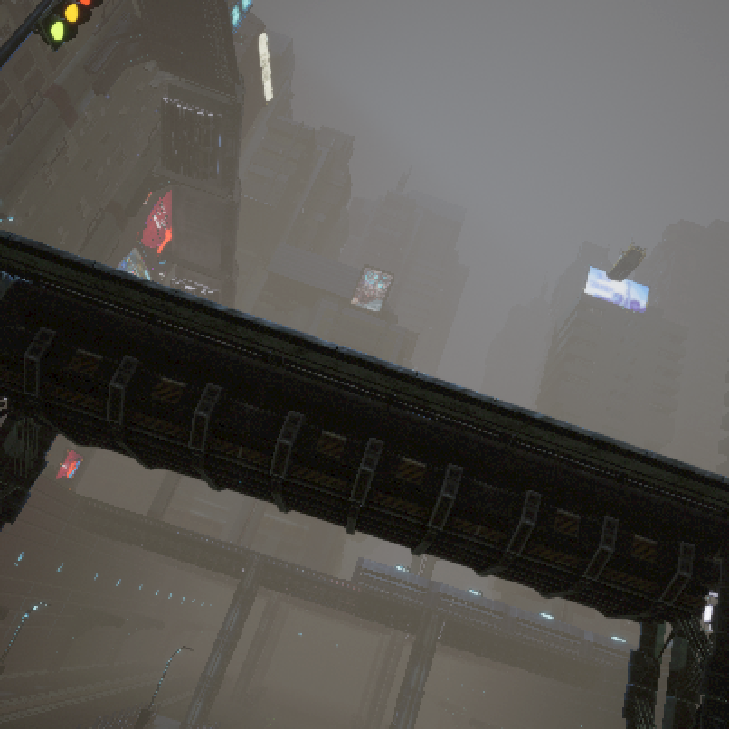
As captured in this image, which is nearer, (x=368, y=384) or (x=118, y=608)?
(x=368, y=384)

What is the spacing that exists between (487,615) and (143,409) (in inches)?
1471

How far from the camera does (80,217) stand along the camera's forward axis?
5031 cm

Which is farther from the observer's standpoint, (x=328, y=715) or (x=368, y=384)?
(x=328, y=715)

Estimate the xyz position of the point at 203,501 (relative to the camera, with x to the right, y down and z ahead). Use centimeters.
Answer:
(-1847, 1657, 6898)

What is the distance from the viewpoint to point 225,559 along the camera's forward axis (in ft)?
136

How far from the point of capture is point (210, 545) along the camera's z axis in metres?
41.6

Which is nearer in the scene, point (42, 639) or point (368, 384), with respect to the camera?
point (368, 384)

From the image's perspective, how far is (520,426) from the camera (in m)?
9.14

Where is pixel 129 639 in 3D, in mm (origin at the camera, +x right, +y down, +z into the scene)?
(-24136, 28948, 60556)

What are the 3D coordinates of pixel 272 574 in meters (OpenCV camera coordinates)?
(-6.46, 15.27, 41.08)

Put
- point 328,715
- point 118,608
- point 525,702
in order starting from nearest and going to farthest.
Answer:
point 525,702, point 118,608, point 328,715

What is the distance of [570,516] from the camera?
29.1 ft

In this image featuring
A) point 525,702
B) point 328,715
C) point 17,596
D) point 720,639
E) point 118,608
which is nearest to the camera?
point 720,639

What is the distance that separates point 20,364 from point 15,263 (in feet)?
5.62

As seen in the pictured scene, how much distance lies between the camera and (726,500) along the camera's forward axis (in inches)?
350

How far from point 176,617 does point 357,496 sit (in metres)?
75.0

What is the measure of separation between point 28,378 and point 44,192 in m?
44.3

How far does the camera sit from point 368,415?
9.25 meters

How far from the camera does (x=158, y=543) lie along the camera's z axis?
41678 mm

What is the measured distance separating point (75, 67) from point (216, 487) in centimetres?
3500

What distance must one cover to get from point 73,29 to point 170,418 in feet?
44.0

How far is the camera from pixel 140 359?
987 centimetres
